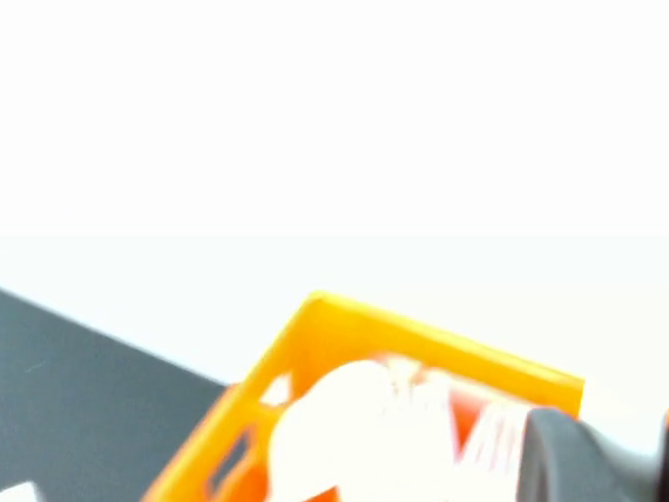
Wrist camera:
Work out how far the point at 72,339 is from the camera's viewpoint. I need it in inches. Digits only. 20.3
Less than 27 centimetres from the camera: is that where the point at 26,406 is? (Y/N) N
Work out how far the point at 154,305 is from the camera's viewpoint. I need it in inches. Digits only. 21.7
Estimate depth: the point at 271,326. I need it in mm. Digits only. 509
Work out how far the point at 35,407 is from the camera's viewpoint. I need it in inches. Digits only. 18.5
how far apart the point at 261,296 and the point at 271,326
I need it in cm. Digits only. 3.3
